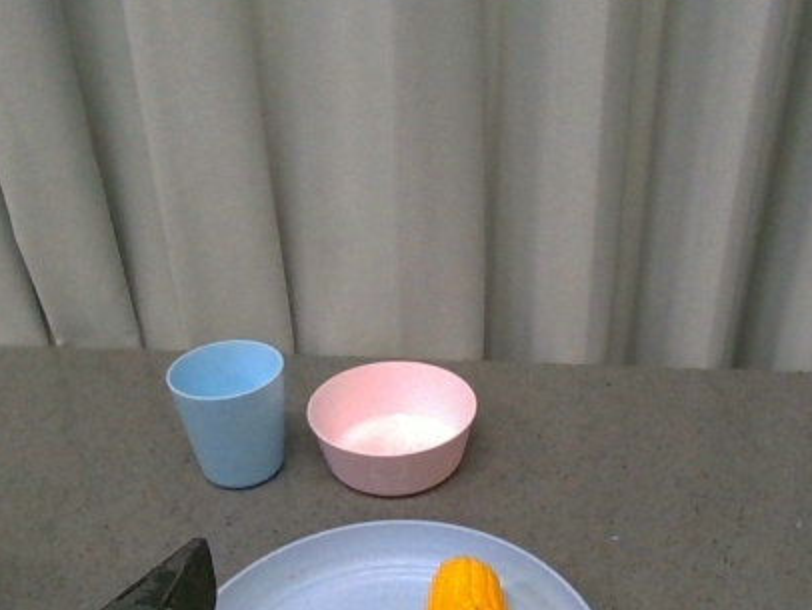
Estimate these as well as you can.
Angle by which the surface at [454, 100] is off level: 90°
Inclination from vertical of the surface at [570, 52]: 1°
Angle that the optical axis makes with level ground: 25°
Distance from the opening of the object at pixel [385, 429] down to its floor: 4.4 centimetres
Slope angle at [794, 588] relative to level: 0°
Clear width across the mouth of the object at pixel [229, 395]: 6.8 centimetres
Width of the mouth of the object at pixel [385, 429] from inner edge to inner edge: 10.9 centimetres
